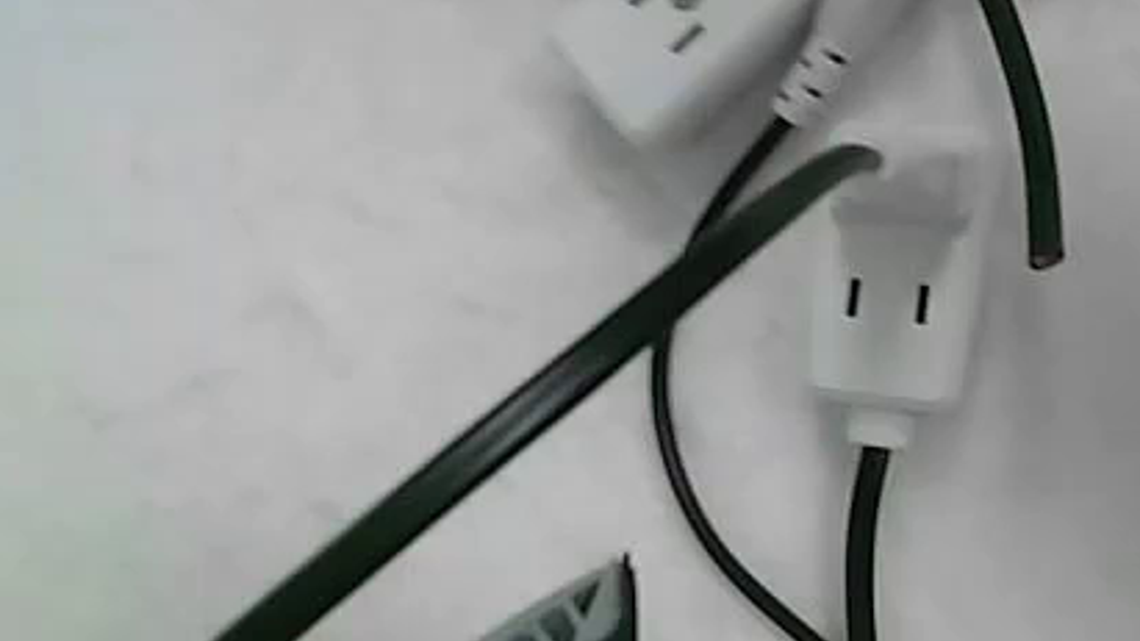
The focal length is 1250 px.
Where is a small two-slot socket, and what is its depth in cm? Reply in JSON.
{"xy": [900, 278], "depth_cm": 23.0}
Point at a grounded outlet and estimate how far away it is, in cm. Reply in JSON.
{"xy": [694, 1], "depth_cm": 22.6}
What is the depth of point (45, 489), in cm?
27.6
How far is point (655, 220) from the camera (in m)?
0.24
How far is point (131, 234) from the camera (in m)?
0.27
